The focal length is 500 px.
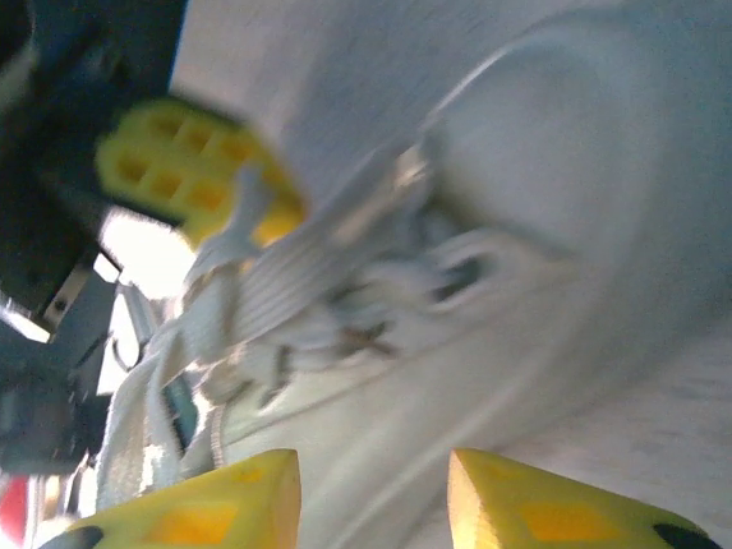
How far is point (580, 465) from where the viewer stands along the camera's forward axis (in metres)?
0.147

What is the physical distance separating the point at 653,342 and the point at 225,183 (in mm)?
128

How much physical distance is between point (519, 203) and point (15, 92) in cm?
14.9

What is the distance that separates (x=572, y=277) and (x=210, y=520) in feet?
0.275

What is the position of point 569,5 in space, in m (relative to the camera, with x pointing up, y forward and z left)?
(0.090, 0.168, -0.068)

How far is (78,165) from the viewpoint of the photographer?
0.149 metres

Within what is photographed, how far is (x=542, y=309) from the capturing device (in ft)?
0.368

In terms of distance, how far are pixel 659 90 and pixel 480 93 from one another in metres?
0.042

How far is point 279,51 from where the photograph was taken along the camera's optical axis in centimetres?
35.3

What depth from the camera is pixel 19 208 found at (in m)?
0.151

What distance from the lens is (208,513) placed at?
70mm

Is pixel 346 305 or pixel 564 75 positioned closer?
pixel 564 75

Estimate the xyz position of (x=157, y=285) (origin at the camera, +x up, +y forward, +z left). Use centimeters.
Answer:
(-0.4, 17.7, 7.4)

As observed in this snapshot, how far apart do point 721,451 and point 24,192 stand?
0.673 feet

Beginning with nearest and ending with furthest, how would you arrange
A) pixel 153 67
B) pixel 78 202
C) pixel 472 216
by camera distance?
pixel 472 216
pixel 78 202
pixel 153 67

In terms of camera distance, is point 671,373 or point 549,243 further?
point 671,373

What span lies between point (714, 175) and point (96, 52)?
7.72 inches

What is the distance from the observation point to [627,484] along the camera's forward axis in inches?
5.34

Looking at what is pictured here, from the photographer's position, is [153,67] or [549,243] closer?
[549,243]

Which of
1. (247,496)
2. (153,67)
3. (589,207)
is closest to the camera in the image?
(247,496)

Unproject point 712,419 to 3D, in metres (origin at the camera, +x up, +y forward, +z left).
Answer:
(-0.036, 0.122, -0.086)

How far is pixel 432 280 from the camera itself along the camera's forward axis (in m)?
0.124

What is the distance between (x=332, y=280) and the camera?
13.1 cm
